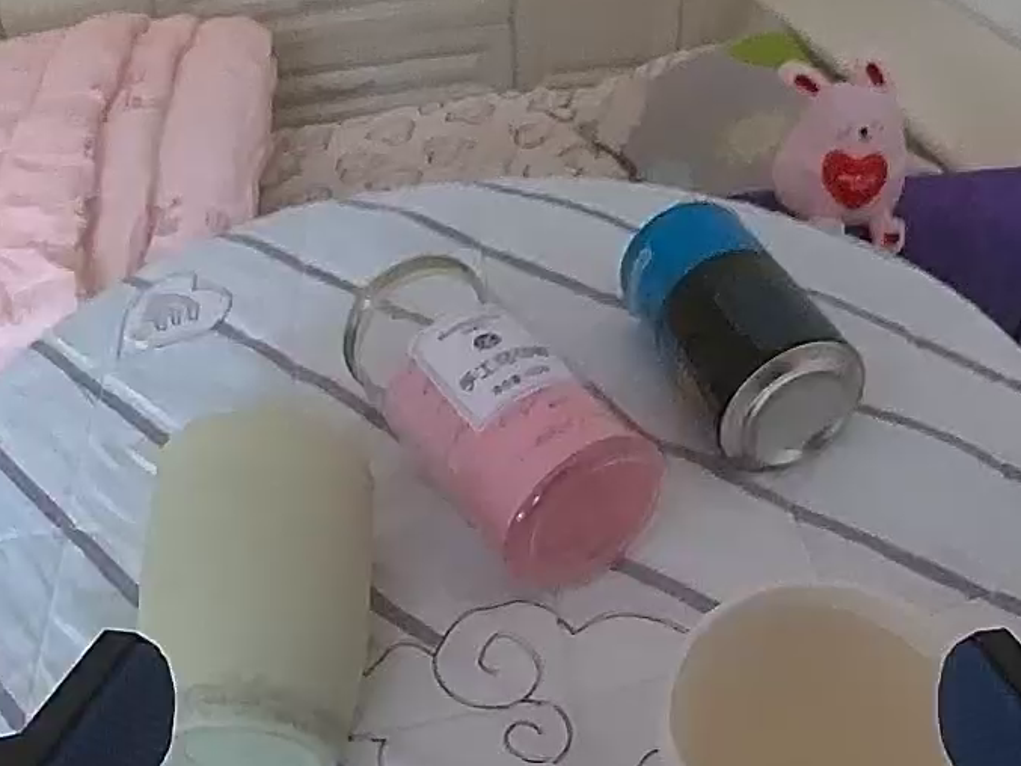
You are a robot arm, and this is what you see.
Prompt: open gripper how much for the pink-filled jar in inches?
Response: About 2.4 inches.

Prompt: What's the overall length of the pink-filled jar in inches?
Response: 5.7 inches.

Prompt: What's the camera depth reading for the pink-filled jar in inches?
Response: Depth: 12.0 inches.

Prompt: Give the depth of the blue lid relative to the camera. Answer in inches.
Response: Estimated at 15.3 inches.

